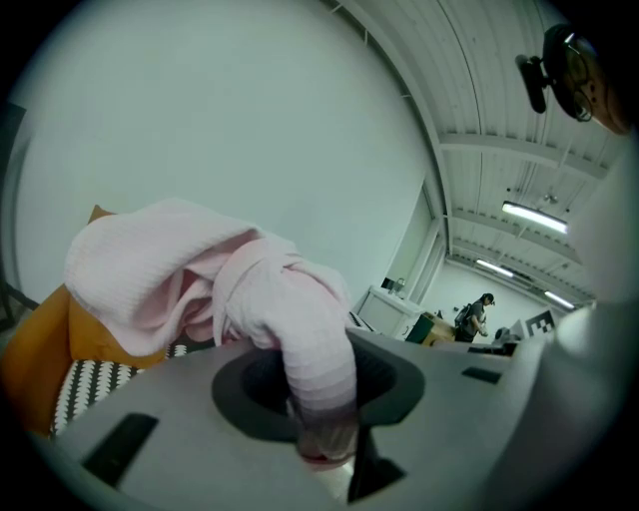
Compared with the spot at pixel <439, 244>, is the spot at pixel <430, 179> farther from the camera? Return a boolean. false
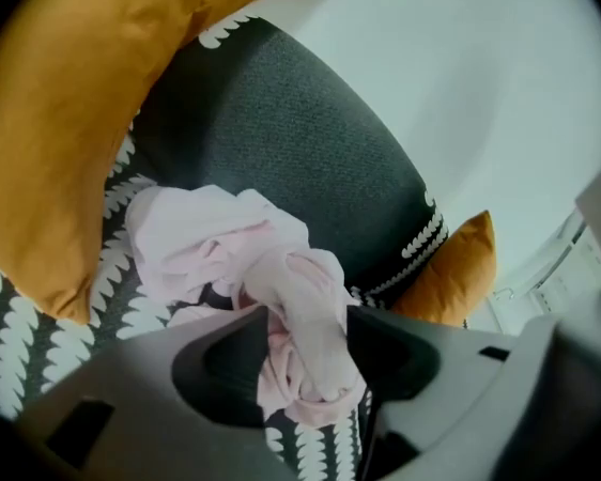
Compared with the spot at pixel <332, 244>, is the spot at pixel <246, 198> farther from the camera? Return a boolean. false
